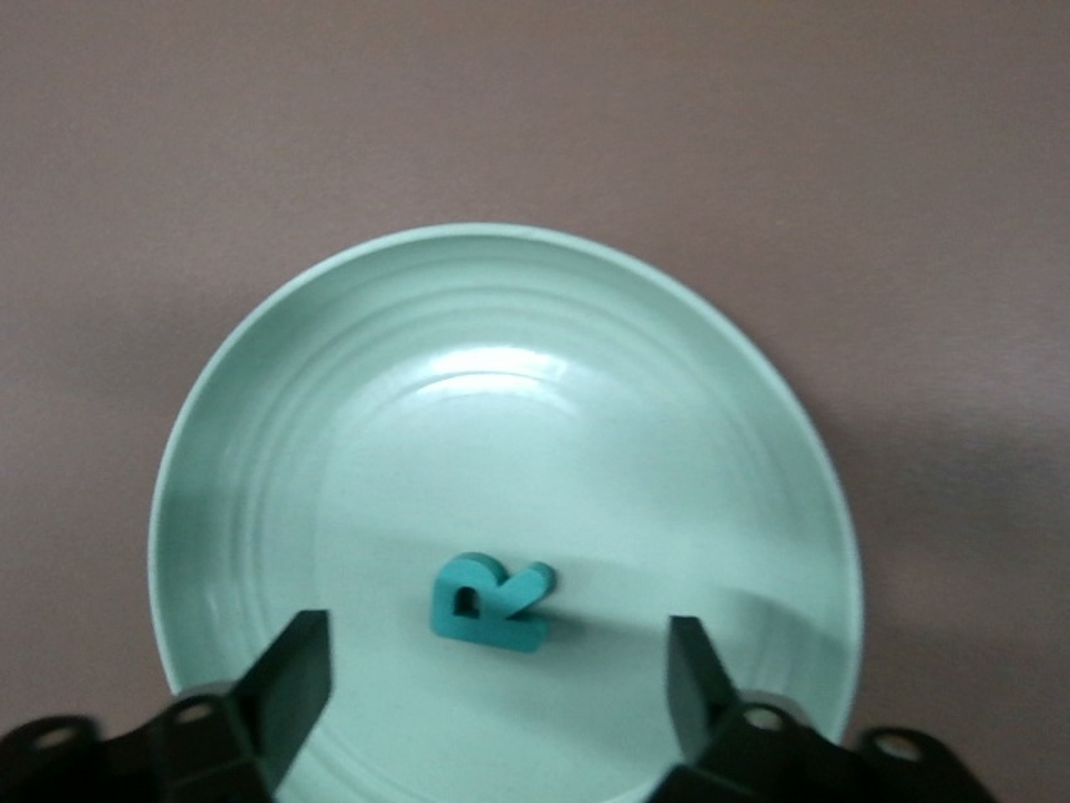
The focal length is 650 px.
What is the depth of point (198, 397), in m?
0.187
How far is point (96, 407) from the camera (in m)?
0.226
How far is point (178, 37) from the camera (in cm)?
21.1
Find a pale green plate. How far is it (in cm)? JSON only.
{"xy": [502, 402], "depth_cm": 19.2}
